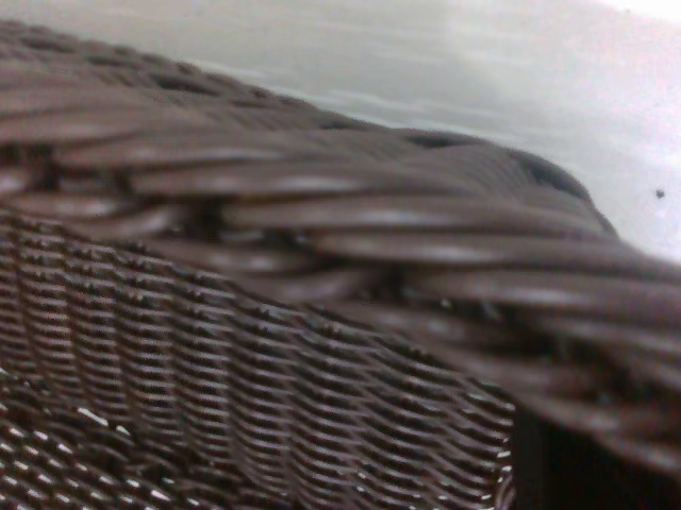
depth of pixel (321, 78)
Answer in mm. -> That's 170 mm.
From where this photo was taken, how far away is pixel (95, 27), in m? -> Close to 0.189 m.
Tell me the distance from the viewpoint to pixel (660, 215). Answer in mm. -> 156 mm from the camera.
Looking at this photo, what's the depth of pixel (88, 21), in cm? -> Depth: 18.9 cm.
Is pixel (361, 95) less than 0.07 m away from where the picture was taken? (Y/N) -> N
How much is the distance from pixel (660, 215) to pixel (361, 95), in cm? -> I'd say 7.9 cm.
